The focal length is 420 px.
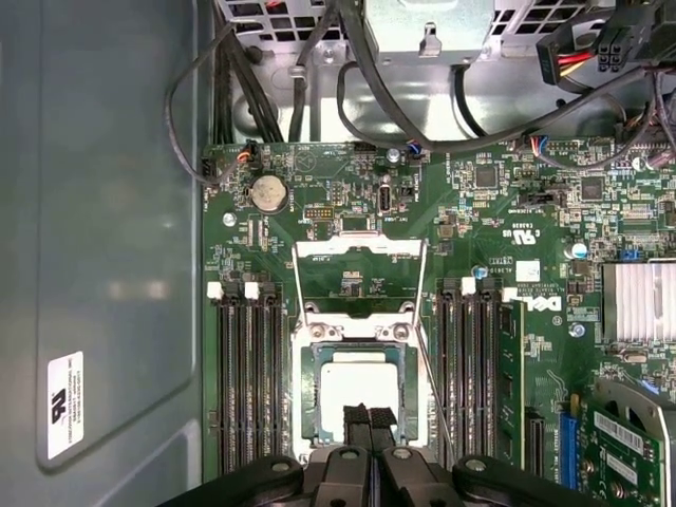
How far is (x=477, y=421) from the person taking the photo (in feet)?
0.754

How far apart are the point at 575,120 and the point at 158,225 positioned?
239mm

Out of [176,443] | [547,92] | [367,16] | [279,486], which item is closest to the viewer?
[279,486]

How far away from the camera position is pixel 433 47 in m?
0.157

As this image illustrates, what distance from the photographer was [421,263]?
23.1 centimetres

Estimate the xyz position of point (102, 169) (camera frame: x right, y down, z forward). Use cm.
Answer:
(-8.6, -3.3, 15.2)

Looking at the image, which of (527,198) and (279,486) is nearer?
(279,486)

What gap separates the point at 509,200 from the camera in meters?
0.234

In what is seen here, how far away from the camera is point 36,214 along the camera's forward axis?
0.392ft

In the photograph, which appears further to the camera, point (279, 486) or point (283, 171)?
point (283, 171)

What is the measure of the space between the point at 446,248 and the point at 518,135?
7.3cm

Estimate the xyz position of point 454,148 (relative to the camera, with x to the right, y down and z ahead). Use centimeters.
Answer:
(6.3, -6.0, 22.6)

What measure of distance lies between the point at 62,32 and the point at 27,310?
3.39 inches

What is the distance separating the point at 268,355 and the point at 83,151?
5.59 inches

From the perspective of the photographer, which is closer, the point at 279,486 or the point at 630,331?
the point at 279,486

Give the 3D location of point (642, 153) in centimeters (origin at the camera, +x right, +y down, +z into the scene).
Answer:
(16.9, -5.9, 22.9)

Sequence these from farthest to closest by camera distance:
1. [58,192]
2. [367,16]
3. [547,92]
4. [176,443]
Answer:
[547,92]
[176,443]
[367,16]
[58,192]

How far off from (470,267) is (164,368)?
16.8cm

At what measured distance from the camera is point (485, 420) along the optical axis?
230 mm

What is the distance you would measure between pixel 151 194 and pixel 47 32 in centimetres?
7.8

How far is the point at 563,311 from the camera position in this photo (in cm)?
23.1

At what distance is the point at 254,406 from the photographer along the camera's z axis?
0.772ft

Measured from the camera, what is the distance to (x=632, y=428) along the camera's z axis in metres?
0.174
